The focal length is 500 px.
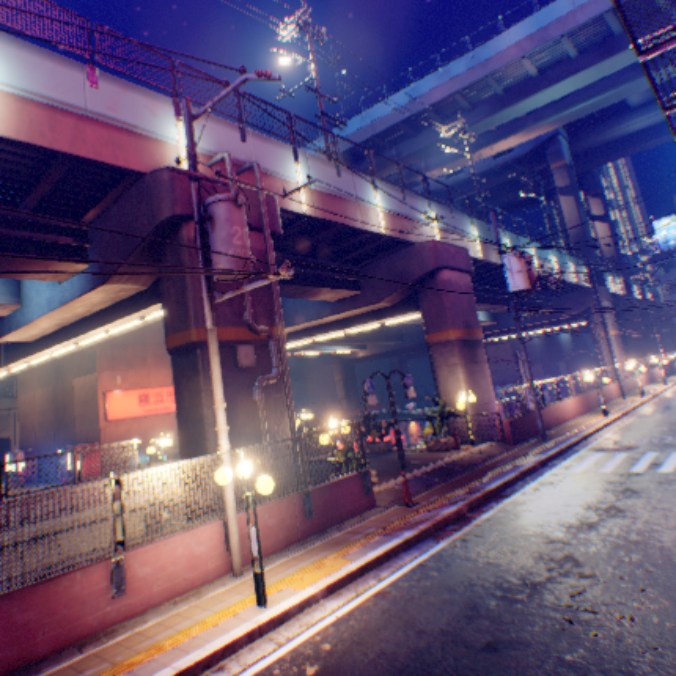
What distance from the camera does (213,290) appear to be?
10.1m

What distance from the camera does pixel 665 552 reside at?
363 inches

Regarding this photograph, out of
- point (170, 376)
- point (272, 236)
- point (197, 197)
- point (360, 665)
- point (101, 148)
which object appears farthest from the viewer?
point (170, 376)

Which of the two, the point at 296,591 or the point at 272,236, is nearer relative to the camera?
the point at 296,591

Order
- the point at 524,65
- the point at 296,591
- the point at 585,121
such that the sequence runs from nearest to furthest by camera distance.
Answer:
the point at 296,591
the point at 524,65
the point at 585,121

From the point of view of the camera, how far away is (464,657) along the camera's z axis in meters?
6.61

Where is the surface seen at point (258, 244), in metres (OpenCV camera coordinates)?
(-2.33, -2.75, 14.14)

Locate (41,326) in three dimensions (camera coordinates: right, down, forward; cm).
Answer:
(-1110, -49, 1780)

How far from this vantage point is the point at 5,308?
58.1ft

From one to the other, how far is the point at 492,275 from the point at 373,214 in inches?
675

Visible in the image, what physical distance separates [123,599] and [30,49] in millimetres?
11569

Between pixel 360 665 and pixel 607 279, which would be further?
pixel 607 279

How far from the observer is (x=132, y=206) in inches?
502

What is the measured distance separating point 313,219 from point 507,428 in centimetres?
1149

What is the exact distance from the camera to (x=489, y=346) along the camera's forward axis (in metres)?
65.3

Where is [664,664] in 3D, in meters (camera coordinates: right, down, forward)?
(3.44, 3.43, 6.11)

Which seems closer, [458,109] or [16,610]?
[16,610]

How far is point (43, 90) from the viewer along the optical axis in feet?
34.3

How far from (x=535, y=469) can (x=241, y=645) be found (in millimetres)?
12472

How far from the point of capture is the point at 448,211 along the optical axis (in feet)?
89.3

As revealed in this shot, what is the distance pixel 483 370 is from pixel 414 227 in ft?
25.3

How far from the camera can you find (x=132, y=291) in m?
15.0

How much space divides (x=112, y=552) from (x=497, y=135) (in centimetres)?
4732
